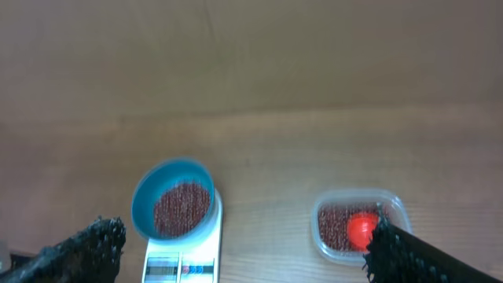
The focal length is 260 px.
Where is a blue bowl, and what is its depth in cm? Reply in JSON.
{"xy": [182, 170], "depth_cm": 55.0}
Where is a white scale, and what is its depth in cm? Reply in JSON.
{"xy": [184, 262], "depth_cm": 50.2}
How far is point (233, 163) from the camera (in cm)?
63.1
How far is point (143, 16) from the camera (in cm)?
50.0
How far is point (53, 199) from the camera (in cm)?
66.3
